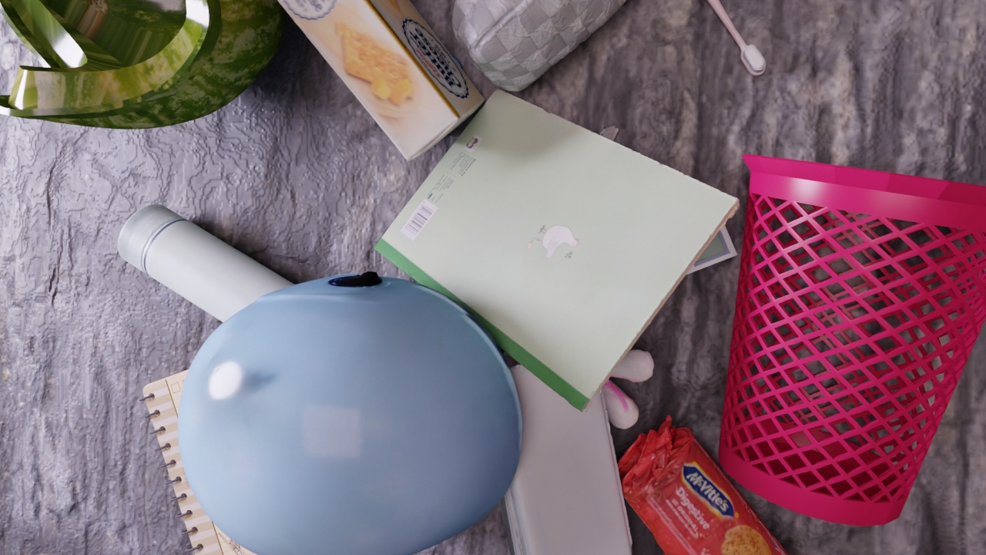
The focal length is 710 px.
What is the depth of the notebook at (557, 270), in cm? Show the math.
Opposite edges: (448, 148), (661, 309)
True size ~ 20.8 cm
Apparent size = sqrt((661 - 448)**2 + (309 - 148)**2) = 267 px
Depth = focal length * true size / apparent size = 710 * 20.8 / 267 = 55.3 cm
